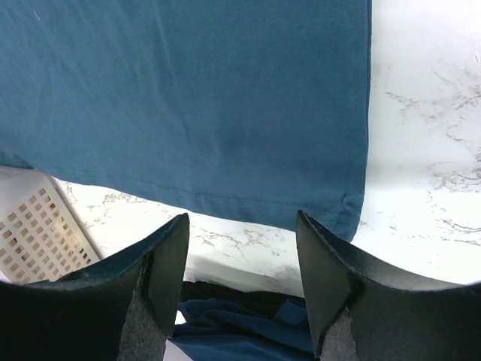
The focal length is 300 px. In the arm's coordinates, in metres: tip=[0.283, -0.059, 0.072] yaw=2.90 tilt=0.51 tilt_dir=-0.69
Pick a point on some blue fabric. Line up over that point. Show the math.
Blue fabric: pixel (221, 108)
Spot straight below the gripper: (283, 159)
Gap right in the image ≈ -0.045 m
Gap up in the image ≈ 0.027 m
Image right, in the arm's axes = (cos(yaw), sin(yaw)) = (cos(2.90), sin(2.90)) = (-0.971, 0.239)
Image up, in the arm's axes = (-sin(yaw), cos(yaw)) = (-0.239, -0.971)
Move = gap right · image right + gap up · image up = -0.045 · (-0.971, 0.239) + 0.027 · (-0.239, -0.971) = (0.037, -0.037) m
Target = tip + move = (0.283, -0.059) + (0.037, -0.037) = (0.320, -0.096) m
Distance to move = √(0.037² + (-0.037)²) = 0.052 m
Lined up before moving (within 0.02 m)? 0.052 ≥ 0.02, so no
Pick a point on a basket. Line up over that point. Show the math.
Basket: pixel (43, 244)
Spot straight below the gripper: (283, 159)
Gap right in the image ≈ -0.249 m
Gap up in the image ≈ -0.151 m
Image right, in the arm's axes = (cos(yaw), sin(yaw)) = (cos(2.90), sin(2.90)) = (-0.971, 0.239)
Image up, in the arm's axes = (-sin(yaw), cos(yaw)) = (-0.239, -0.971)
Move = gap right · image right + gap up · image up = -0.249 · (-0.971, 0.239) + (-0.151) · (-0.239, -0.971) = (0.278, 0.087) m
Target = tip + move = (0.283, -0.059) + (0.278, 0.087) = (0.561, 0.028) m
Distance to move = √(0.278² + 0.087²) = 0.291 m
Lined up before moving (within 0.02 m)? 0.291 ≥ 0.02, so no
